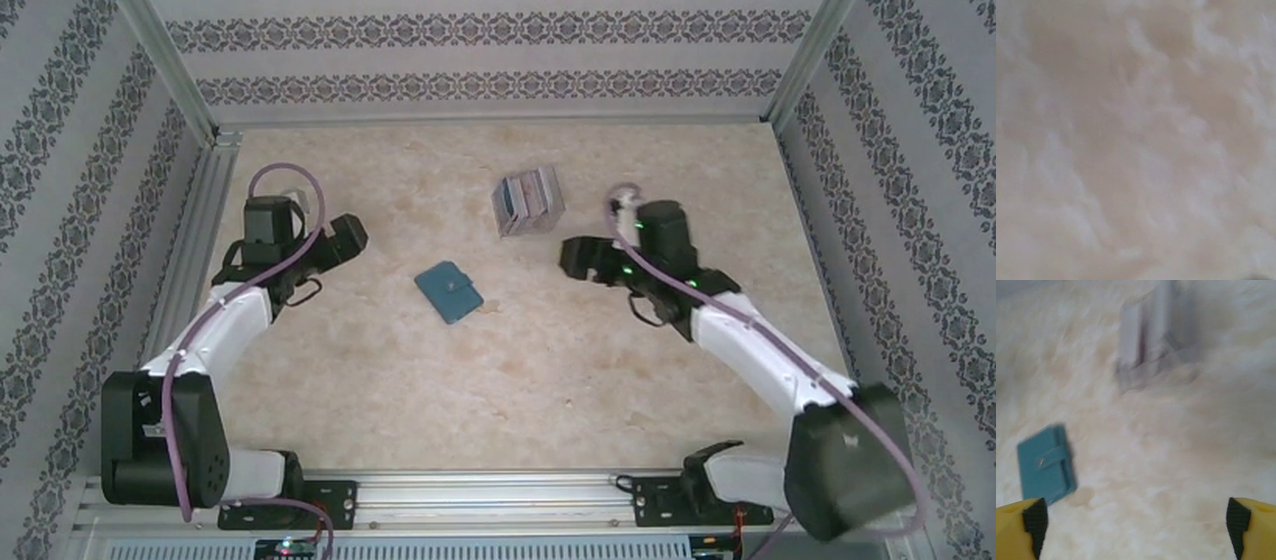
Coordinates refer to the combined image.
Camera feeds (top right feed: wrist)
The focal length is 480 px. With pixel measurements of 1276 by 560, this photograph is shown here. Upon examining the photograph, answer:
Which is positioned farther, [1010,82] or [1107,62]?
[1107,62]

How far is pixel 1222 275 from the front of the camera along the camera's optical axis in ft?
0.880

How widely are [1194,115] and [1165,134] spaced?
0.087ft

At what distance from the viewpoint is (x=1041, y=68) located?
23.9cm

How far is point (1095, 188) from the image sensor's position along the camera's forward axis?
0.783 ft

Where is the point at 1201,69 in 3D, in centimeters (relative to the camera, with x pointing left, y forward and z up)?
(-4.0, 29.9, 4.3)

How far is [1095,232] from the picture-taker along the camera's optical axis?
23.3cm

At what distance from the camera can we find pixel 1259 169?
0.305 metres

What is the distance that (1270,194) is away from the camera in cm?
30.4

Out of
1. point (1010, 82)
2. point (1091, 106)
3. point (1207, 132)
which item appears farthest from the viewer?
point (1207, 132)

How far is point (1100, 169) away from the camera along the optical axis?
0.797 ft

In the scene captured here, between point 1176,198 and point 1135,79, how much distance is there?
0.230ft

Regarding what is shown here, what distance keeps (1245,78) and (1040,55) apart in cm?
14.2

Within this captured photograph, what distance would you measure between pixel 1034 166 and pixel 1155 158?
71 mm

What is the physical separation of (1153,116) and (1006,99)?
0.085m

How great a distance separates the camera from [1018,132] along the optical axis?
224 mm

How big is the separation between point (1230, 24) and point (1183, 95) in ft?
0.235

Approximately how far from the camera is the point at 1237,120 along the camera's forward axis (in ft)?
1.000

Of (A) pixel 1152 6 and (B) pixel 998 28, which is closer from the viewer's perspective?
(B) pixel 998 28

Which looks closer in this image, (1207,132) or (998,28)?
(998,28)

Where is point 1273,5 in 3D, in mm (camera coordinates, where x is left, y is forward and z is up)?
(-97, 352, 96)

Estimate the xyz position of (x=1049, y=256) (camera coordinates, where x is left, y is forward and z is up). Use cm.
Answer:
(4.0, 21.7, -5.4)

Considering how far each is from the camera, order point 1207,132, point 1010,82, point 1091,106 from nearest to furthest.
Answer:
point 1010,82
point 1091,106
point 1207,132
